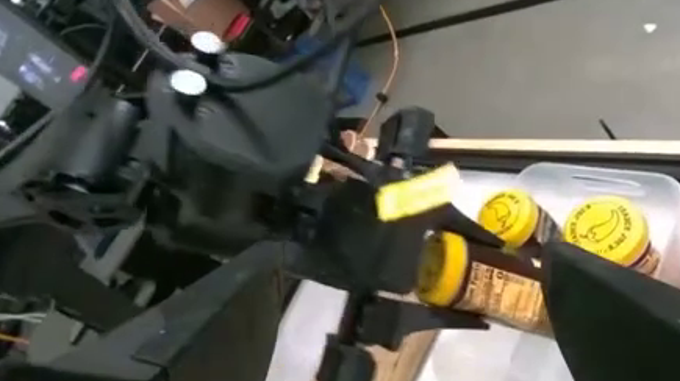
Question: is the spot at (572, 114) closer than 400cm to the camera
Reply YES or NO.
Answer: YES

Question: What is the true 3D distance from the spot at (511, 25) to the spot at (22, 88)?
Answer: 188cm

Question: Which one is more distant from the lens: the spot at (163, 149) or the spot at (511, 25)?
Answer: The spot at (511, 25)

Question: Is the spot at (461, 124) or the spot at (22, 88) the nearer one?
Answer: The spot at (22, 88)

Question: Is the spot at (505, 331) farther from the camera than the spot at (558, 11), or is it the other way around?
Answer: The spot at (558, 11)

